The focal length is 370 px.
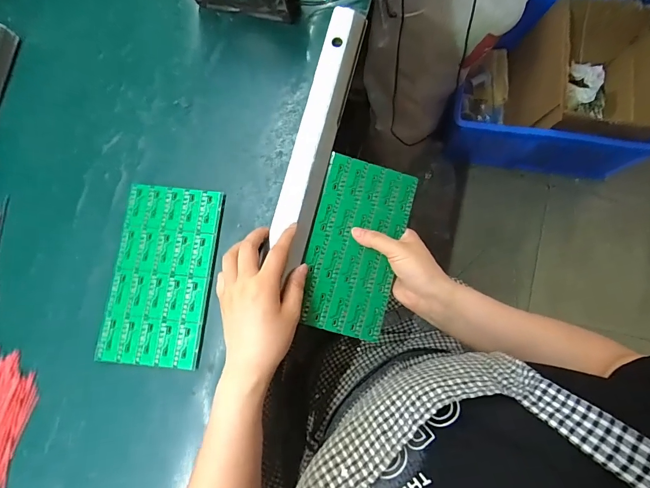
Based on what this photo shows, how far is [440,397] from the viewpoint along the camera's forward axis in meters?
0.247

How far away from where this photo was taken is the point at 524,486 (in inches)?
7.79

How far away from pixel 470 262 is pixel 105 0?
1.002 m

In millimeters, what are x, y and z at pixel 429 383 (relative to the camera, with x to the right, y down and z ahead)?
(78, 103, 265)

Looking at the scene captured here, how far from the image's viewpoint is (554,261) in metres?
1.038

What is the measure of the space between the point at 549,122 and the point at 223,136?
2.674ft

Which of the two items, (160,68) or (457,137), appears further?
(457,137)

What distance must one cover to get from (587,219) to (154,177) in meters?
1.150

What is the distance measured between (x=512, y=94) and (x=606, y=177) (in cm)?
36.4

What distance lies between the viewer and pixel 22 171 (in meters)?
0.461

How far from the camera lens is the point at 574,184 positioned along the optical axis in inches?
40.07

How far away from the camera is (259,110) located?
45.6cm

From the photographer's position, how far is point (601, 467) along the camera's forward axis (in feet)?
0.590

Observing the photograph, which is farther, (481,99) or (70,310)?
(481,99)

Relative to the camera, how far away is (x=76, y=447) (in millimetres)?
395

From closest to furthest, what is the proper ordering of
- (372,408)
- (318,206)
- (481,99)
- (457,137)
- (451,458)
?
(451,458), (372,408), (318,206), (457,137), (481,99)

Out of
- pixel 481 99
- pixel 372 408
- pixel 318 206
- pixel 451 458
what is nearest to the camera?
pixel 451 458

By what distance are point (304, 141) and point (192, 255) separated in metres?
0.175

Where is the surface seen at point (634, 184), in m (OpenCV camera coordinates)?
(0.924, -0.178, 1.014)

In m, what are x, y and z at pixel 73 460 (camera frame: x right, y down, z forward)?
(-0.249, 0.216, 0.393)

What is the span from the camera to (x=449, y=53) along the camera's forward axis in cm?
79.4

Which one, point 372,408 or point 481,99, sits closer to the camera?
point 372,408

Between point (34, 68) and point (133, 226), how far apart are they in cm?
24.2
